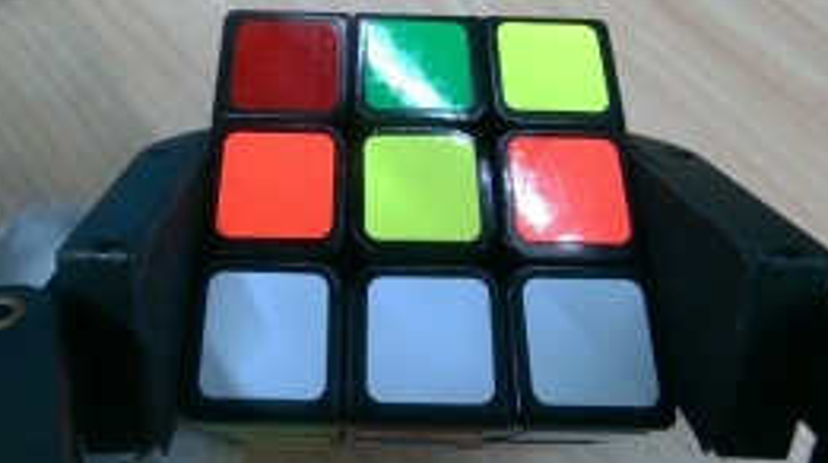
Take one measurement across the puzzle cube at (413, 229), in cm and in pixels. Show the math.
Actual size ~ 4.9 cm
Edges: (204, 226), (642, 233)
Apparent size = sqrt((642 - 204)**2 + (233 - 226)**2) = 438 px
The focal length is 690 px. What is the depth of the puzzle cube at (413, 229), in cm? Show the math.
Distance = focal length * actual size / apparent size = 690 * 4.9 / 438 = 7.7 cm
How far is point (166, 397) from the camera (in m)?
0.068
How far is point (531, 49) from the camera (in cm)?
8.7
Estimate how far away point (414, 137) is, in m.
0.081
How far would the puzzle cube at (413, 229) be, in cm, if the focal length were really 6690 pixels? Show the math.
Distance = focal length * actual size / apparent size = 6690 * 4.9 / 438 = 74.8 cm
